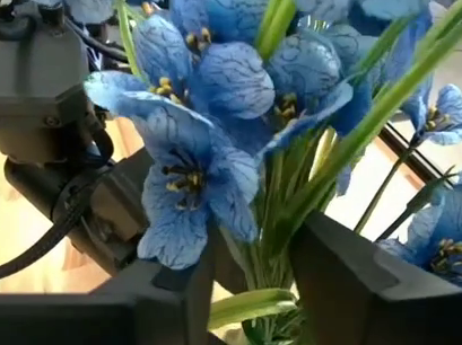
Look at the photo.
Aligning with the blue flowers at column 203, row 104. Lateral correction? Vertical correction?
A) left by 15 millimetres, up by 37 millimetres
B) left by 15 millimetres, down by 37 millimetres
A
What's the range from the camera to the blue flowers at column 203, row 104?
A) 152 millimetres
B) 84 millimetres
B
